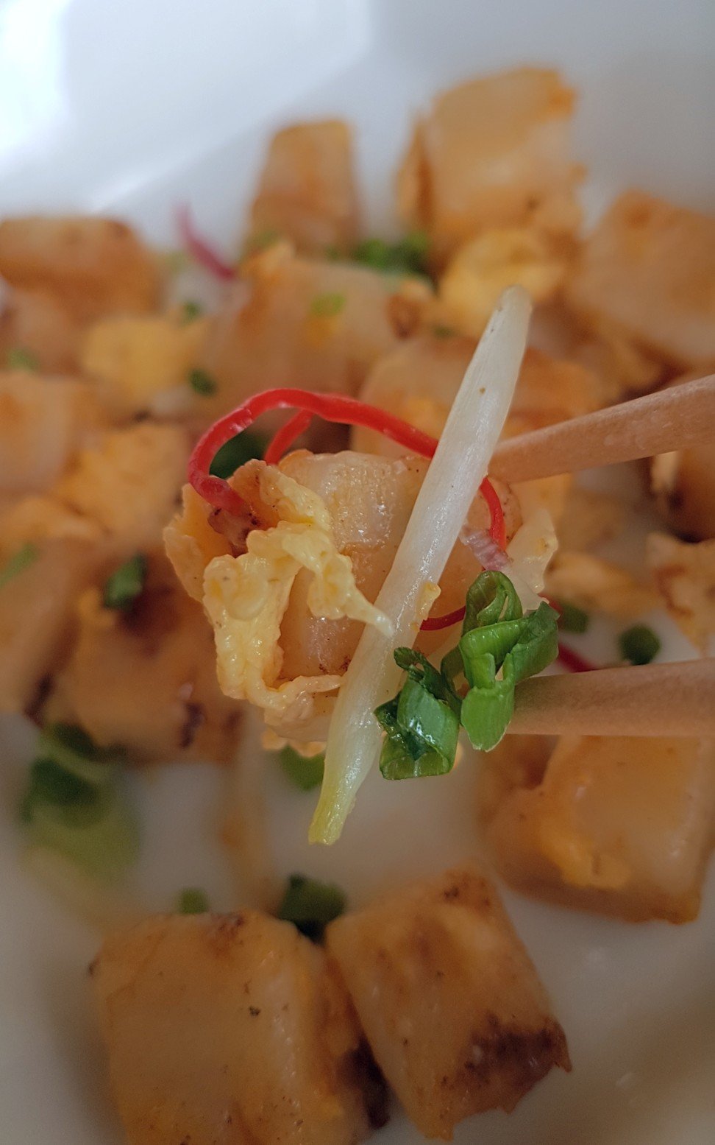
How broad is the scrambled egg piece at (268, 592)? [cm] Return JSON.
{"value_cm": 1.7}
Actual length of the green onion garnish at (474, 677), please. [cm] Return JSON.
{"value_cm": 1.8}
